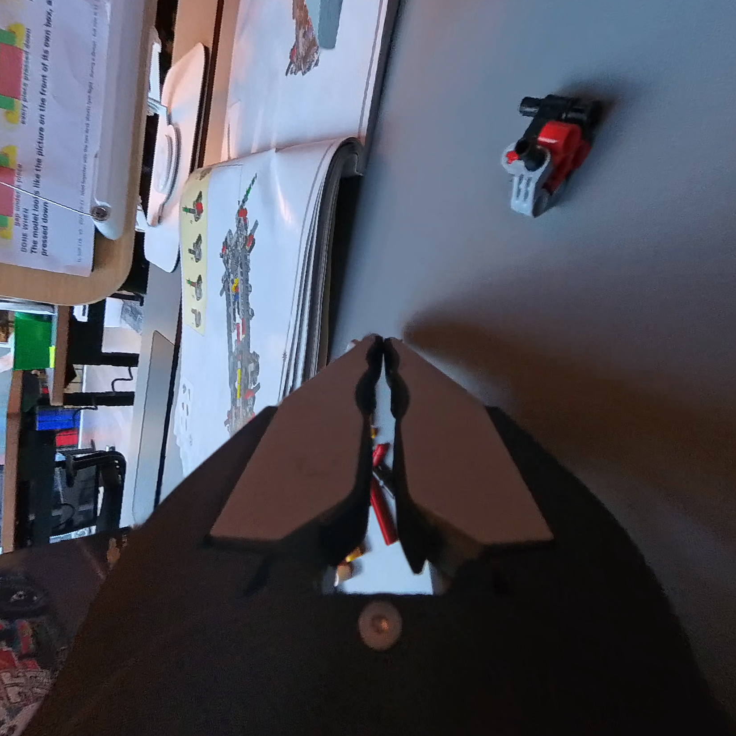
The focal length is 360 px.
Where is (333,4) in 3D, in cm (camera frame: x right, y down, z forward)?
(-1.0, -11.3, 11.5)

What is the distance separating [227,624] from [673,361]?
0.356 feet

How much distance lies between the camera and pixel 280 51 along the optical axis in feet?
0.771

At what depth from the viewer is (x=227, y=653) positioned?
4.7 centimetres

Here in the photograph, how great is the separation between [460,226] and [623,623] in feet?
0.408

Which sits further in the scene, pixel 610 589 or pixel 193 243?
pixel 193 243

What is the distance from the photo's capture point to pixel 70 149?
11.67 inches

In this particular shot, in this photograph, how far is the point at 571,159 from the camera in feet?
0.329

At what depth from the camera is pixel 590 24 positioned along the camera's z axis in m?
0.104

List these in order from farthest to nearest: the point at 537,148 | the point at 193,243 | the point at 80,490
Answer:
1. the point at 80,490
2. the point at 193,243
3. the point at 537,148

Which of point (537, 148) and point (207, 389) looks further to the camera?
point (207, 389)

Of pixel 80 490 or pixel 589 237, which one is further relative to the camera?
pixel 80 490

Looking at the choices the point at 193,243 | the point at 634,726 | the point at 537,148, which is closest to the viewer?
the point at 634,726

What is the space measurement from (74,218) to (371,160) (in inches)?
10.58

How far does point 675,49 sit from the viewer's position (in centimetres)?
8.9

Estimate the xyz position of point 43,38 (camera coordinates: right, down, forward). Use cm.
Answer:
(-24.0, -24.6, 28.6)

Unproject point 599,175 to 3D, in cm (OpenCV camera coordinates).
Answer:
(6.7, -5.5, 10.1)

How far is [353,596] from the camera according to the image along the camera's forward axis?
0.052 metres

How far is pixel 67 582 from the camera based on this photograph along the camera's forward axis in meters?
0.430

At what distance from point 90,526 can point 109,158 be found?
105.64 inches

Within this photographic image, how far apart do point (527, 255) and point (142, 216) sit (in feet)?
1.805

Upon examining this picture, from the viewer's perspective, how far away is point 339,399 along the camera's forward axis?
0.323 ft
